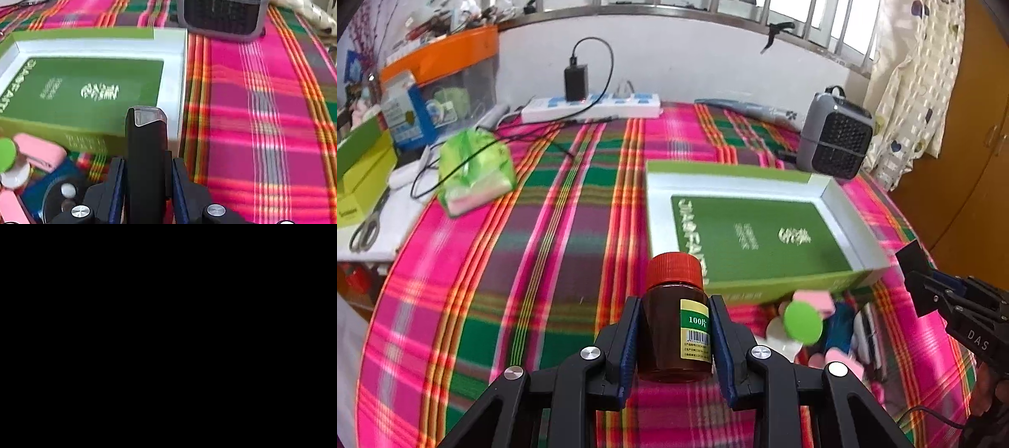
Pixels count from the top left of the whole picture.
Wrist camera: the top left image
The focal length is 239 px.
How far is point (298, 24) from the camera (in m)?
0.340
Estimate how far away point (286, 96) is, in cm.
22.4
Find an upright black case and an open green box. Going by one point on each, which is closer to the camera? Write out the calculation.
Upright black case: pixel (146, 171), depth ≈ 10.6 cm
Open green box: pixel (84, 87), depth ≈ 24.8 cm
Comparison: 10.6 < 24.8
Answer: upright black case
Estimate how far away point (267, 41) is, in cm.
29.8
